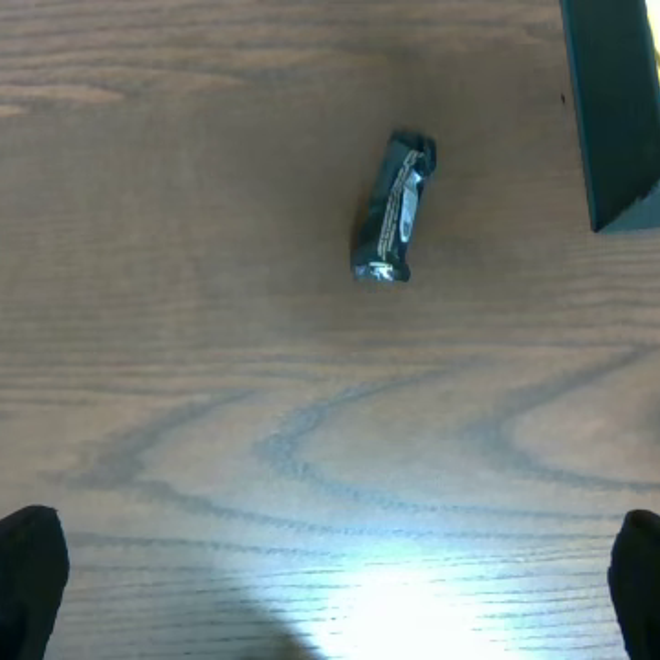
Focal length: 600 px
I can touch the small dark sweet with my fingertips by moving 2 inches to the right, 0 inches up and 10 inches forward.
